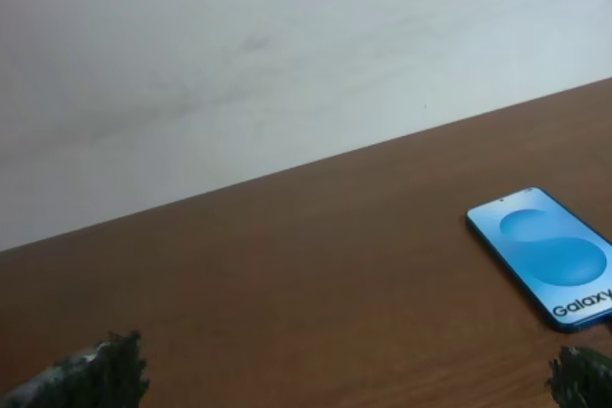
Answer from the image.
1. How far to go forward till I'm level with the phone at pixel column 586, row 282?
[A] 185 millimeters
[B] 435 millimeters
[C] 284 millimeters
[A]
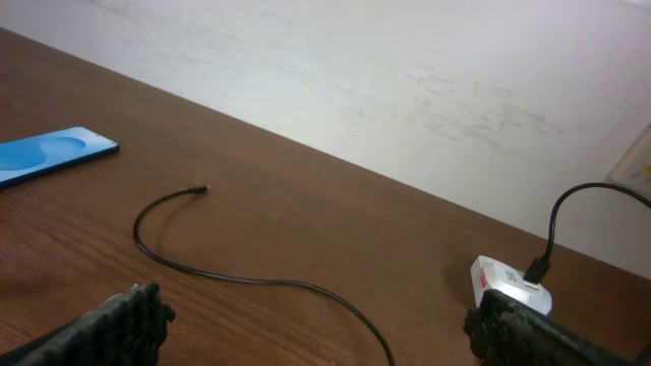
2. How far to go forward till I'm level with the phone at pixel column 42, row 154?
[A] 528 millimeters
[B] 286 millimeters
[B]
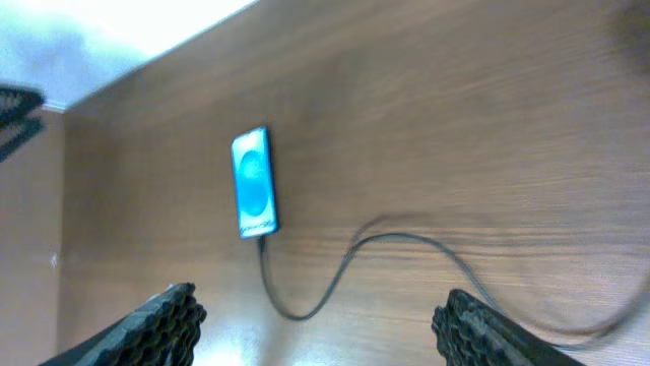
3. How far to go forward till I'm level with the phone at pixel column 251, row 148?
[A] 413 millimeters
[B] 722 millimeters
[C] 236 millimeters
[A]
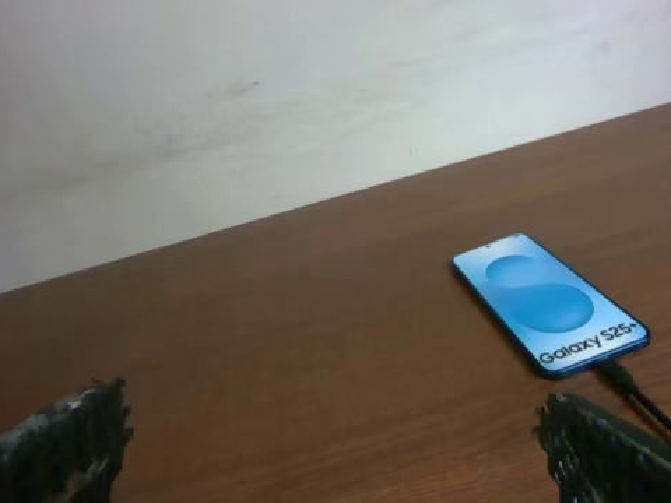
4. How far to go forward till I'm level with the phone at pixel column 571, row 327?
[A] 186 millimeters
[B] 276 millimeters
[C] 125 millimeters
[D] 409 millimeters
[A]
